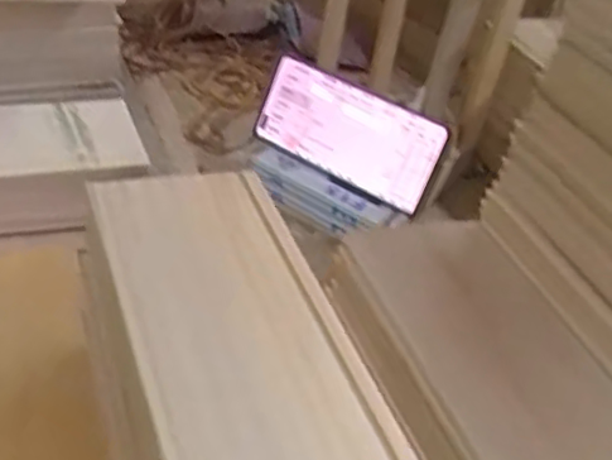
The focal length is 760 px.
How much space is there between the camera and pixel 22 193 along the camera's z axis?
1.787 feet

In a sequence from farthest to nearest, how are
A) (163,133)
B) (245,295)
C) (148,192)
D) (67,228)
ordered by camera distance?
(163,133) > (67,228) > (148,192) > (245,295)

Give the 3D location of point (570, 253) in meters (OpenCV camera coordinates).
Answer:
(0.146, 0.013, 0.421)

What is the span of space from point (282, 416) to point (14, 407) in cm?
19.8

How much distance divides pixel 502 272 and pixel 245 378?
193 mm

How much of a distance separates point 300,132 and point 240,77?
0.195 meters

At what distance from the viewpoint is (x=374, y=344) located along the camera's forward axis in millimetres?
415

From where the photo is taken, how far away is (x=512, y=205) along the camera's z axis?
463 millimetres

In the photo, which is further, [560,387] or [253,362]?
[560,387]

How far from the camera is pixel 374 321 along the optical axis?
42.2 cm

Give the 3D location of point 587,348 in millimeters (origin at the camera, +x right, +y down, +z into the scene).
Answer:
(146, 61, 395)

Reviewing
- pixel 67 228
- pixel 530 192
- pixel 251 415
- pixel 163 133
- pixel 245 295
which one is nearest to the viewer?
pixel 251 415

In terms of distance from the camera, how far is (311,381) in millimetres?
318

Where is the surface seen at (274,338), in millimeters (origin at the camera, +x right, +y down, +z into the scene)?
(-14, 47, 332)

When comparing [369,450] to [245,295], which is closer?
[369,450]

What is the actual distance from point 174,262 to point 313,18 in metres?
0.538

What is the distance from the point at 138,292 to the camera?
0.340m

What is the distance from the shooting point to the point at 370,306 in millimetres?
429

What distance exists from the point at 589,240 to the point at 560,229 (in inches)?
0.81

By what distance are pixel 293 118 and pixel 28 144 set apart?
215 mm

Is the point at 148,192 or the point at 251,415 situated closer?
the point at 251,415

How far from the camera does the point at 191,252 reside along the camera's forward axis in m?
0.372

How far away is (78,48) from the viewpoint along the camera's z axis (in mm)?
650
